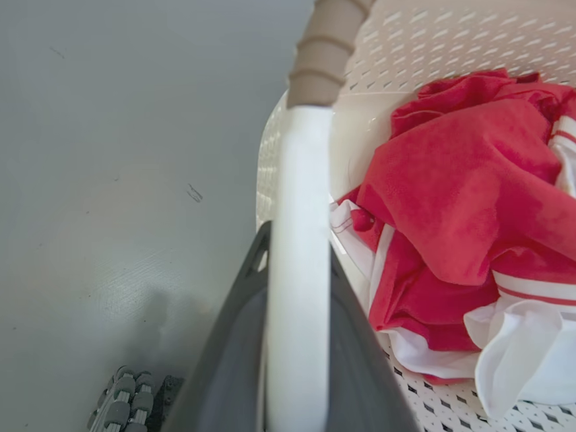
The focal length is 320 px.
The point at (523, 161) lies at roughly 7in from the camera.
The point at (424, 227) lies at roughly 7in from the camera.
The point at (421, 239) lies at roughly 7in from the camera.
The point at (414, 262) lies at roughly 8in from the camera.
